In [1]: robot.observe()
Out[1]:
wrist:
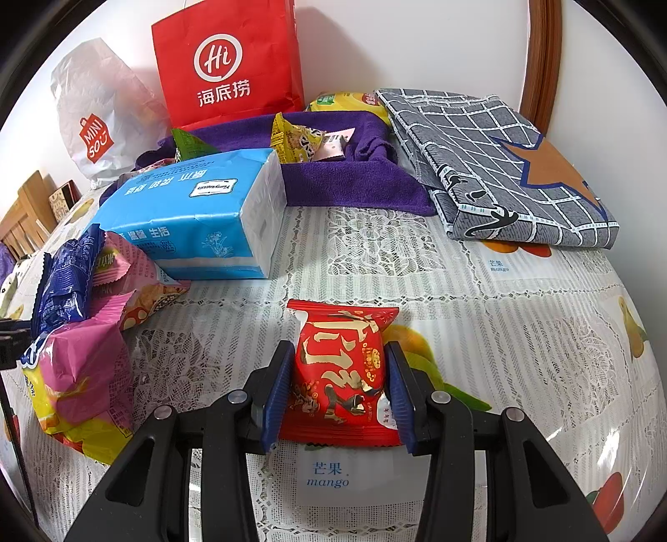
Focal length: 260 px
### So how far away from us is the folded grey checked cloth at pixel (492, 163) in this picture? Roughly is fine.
approximately 0.23 m

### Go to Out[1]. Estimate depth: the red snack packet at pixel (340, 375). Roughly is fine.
approximately 0.10 m

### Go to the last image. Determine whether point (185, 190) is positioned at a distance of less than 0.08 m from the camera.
no

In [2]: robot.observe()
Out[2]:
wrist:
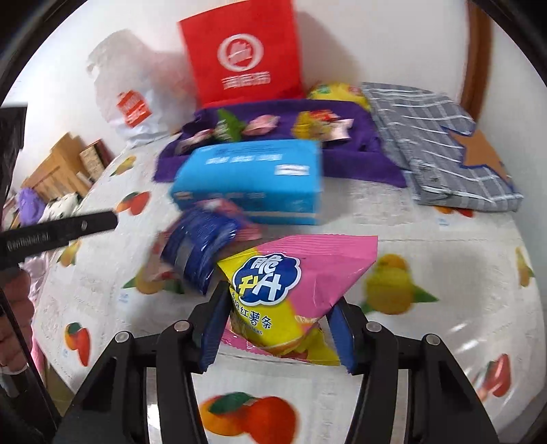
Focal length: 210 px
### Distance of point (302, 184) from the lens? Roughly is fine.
approximately 0.18 m

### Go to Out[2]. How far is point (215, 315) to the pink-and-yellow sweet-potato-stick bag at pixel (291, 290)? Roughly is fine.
approximately 0.04 m

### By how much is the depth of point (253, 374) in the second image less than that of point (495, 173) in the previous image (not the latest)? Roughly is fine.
0.06 m

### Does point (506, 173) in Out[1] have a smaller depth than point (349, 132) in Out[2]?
yes

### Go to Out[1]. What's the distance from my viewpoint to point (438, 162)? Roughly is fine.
approximately 0.18 m

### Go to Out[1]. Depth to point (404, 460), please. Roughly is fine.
approximately 0.09 m

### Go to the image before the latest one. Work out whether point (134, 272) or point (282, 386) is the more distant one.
point (134, 272)

